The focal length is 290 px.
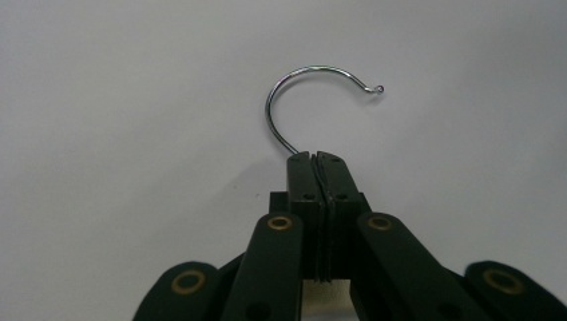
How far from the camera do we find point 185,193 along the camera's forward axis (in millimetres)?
111

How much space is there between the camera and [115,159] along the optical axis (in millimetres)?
116

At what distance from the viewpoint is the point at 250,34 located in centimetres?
14.9

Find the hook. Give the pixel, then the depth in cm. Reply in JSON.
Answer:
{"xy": [321, 68], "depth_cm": 13.9}

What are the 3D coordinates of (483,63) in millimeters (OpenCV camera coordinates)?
(100, -49, 144)

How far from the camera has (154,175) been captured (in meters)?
0.114

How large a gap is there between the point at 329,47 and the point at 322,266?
0.365ft

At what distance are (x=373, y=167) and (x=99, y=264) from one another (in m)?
0.107

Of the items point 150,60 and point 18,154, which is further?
point 150,60

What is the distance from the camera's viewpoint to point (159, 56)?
0.140 m

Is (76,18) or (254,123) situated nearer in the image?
(254,123)

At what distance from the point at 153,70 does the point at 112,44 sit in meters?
0.028

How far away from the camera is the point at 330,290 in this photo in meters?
0.093

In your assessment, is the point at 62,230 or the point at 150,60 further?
the point at 150,60

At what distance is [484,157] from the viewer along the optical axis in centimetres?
12.2

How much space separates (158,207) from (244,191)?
3.2cm

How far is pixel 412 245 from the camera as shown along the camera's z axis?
61mm

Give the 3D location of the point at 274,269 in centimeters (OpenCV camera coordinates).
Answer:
(-0.2, 2.0, 5.3)
